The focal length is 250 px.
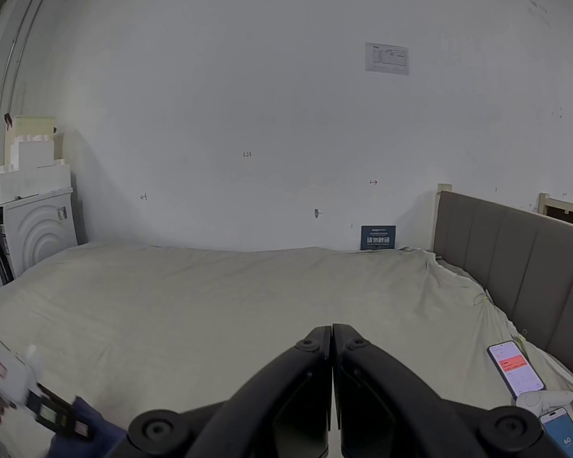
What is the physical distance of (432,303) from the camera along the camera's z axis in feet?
2.033

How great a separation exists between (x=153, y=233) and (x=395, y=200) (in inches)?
53.09

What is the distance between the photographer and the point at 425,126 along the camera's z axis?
3.324 feet

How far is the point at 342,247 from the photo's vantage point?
4.001 feet

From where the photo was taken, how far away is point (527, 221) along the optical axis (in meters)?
0.429

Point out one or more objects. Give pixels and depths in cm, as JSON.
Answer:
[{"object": "grey headboard", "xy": [529, 269], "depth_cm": 40.4}]

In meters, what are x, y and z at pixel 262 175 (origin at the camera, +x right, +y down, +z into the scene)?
(-0.119, -0.258, 1.186)

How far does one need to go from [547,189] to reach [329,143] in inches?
57.40

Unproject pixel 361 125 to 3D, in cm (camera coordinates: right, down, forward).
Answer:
(34.3, -49.3, 106.5)

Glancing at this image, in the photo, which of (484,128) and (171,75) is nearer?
(484,128)

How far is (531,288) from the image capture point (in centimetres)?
38.6

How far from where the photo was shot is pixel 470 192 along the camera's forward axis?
1.051 m

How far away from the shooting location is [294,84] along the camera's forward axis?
1060mm

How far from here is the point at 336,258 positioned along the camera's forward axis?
41.90 inches

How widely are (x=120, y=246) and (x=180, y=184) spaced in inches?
20.37

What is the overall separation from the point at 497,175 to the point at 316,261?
1.119m

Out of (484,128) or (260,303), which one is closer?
(260,303)

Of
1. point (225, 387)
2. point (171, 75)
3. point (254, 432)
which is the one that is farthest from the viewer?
point (171, 75)
